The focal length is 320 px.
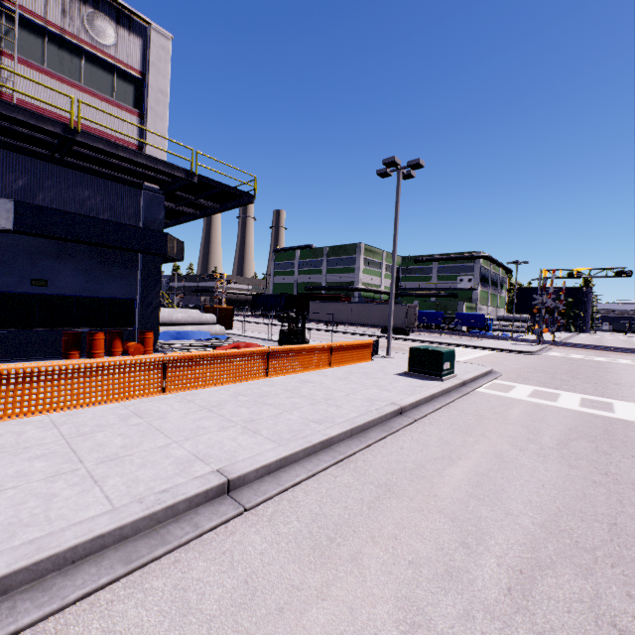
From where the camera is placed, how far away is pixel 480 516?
13.8 ft

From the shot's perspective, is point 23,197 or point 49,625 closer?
point 49,625

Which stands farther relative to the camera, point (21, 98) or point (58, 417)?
point (21, 98)

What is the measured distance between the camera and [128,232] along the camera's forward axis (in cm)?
1318

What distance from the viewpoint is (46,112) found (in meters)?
12.1

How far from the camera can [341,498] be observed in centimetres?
443

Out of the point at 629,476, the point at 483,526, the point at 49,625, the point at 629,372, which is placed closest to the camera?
the point at 49,625

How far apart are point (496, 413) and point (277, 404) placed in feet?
20.0

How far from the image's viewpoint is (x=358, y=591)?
2.97 metres

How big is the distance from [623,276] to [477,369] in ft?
109

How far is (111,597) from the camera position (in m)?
2.78

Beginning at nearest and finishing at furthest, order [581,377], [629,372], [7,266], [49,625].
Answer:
[49,625] < [7,266] < [581,377] < [629,372]

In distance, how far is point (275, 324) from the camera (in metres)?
43.8

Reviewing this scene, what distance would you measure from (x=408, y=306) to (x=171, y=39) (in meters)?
28.9

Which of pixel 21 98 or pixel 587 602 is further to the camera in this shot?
pixel 21 98

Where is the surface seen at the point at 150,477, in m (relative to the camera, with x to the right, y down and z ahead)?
(-2.22, 2.13, 4.21)

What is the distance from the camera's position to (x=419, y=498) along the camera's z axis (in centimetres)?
454

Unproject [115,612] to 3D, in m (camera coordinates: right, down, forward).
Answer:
(-1.68, 2.46, 2.65)

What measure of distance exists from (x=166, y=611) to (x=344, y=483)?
2.72 metres

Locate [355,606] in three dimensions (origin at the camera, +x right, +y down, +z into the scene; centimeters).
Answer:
(34, 257, 282)

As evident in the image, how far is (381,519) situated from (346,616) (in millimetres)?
1422

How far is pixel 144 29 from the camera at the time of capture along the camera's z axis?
47.3 feet

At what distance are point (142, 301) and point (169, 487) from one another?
12.9 m
